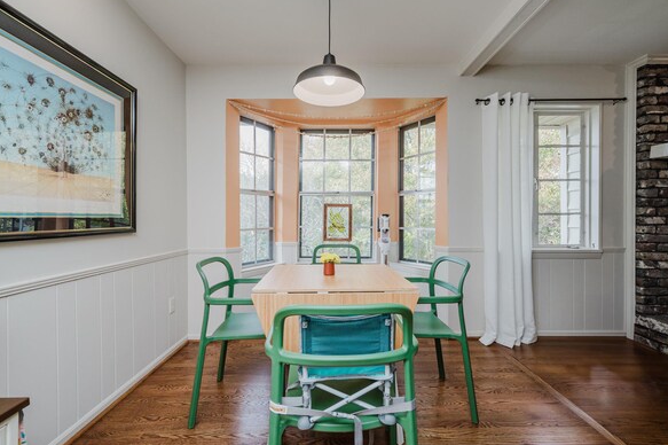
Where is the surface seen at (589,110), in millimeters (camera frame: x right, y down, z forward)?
(2290, -1005, 2986)

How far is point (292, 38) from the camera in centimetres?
244

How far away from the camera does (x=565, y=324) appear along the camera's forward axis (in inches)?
118

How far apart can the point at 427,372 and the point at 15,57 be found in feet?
9.04

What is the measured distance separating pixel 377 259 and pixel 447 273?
0.87m

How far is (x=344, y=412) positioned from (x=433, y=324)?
3.33ft

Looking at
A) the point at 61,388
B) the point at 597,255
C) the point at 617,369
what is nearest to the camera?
the point at 61,388

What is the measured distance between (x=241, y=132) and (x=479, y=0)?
7.29ft

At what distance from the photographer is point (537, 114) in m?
3.00

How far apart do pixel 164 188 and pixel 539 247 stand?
3.23m

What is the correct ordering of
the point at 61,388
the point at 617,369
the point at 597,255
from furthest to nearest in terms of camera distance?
the point at 597,255 > the point at 617,369 > the point at 61,388

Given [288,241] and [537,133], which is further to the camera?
[288,241]

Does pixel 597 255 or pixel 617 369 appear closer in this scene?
pixel 617 369

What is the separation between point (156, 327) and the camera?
94.3 inches

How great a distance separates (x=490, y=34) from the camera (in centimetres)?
229

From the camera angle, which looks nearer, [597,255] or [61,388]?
[61,388]

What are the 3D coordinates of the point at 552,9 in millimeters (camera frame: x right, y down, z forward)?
(1415, -1378, 2135)

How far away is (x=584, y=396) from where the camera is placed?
206 centimetres

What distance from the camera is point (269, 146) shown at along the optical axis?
140 inches

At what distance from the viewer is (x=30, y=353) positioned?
140 centimetres

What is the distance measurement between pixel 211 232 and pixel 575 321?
333 cm

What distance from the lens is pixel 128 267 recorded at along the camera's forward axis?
2.05m

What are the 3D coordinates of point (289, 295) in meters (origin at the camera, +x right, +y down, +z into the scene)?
(-0.21, 0.34, 1.59)
